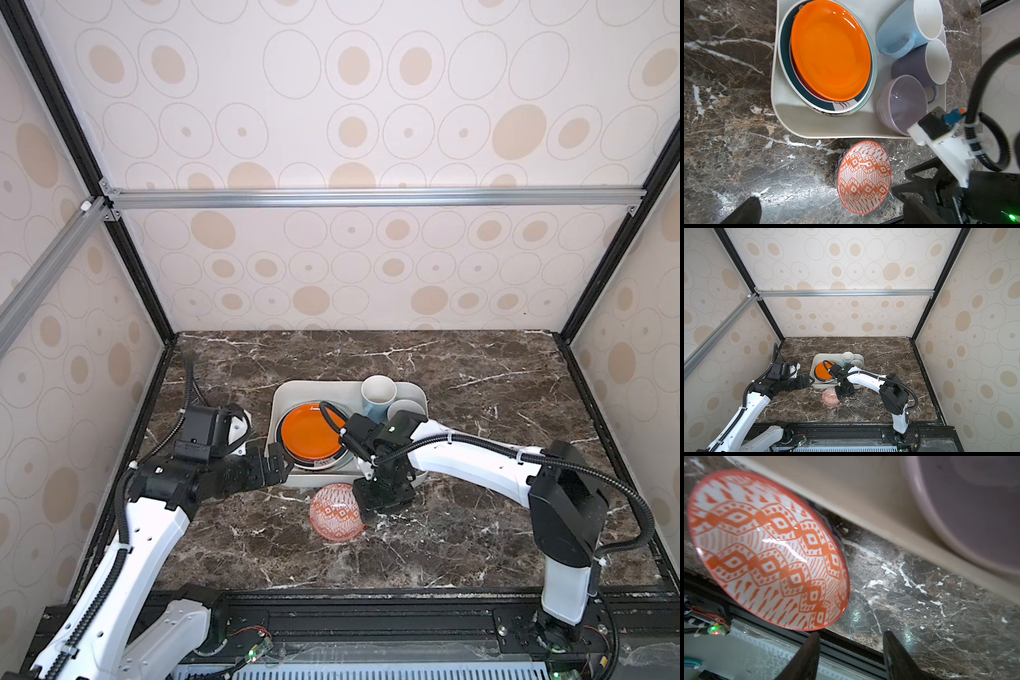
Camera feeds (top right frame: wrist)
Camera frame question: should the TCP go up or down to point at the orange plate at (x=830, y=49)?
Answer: Up
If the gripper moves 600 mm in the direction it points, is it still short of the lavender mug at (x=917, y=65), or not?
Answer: Nope
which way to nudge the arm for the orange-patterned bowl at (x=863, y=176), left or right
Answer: Right
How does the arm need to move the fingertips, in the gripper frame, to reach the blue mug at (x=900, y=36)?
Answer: Right 133 mm, up 102 mm, forward 250 mm
